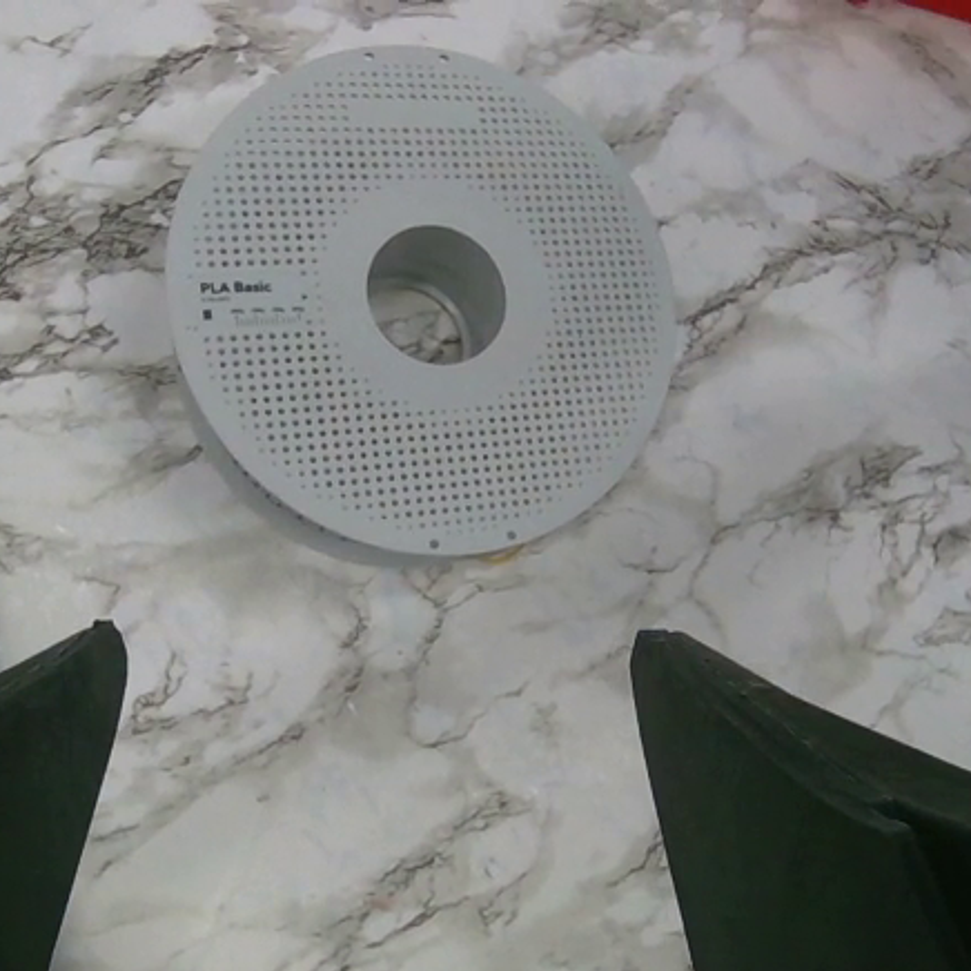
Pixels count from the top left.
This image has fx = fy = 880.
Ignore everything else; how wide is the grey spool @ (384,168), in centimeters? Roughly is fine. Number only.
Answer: 20
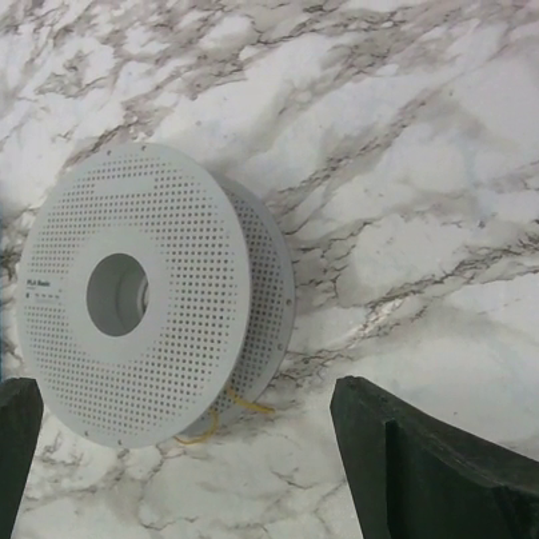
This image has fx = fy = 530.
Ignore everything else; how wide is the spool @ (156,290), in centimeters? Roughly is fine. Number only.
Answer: 21
